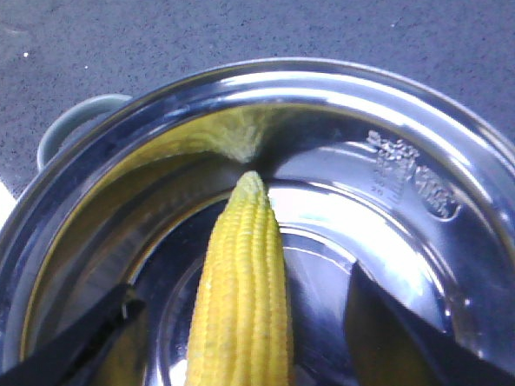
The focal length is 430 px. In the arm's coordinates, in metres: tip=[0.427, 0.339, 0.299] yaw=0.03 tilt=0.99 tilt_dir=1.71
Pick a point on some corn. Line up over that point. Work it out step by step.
Corn: pixel (240, 339)
Going straight down, the gripper lands at: (277, 380)
Error right in the picture ≈ -0.015 m
Error up in the picture ≈ 0.015 m
Picture right, in the arm's axes = (cos(yaw), sin(yaw)) = (cos(0.03), sin(0.03)) = (1.000, 0.030)
Picture up, in the arm's axes = (-sin(yaw), cos(yaw)) = (-0.030, 1.000)
Move = error right · picture right + error up · picture up = -0.015 · (1.000, 0.030) + 0.015 · (-0.030, 1.000) = (-0.015, 0.015) m
New position = tip + move = (0.427, 0.339) + (-0.015, 0.015) = (0.412, 0.354) m
Distance to move = √((-0.015)² + 0.015²) = 0.021 m
Lined up before the move (within 0.02 m)? 0.021 ≥ 0.02, so no
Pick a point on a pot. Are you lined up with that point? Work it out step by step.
Pot: pixel (386, 177)
Going straight down, the gripper lands at: (277, 380)
Error right in the picture ≈ 0.064 m
Error up in the picture ≈ 0.096 m
Picture right, in the arm's axes = (cos(yaw), sin(yaw)) = (cos(0.03), sin(0.03)) = (1.000, 0.030)
Picture up, in the arm's axes = (-sin(yaw), cos(yaw)) = (-0.030, 1.000)
Move = error right · picture right + error up · picture up = 0.064 · (1.000, 0.030) + 0.096 · (-0.030, 1.000) = (0.061, 0.098) m
New position = tip + move = (0.427, 0.339) + (0.061, 0.098) = (0.488, 0.437) m
Distance to move = √(0.061² + 0.098²) = 0.115 m
Lined up (within 0.02 m)? 0.115 ≥ 0.02, so no
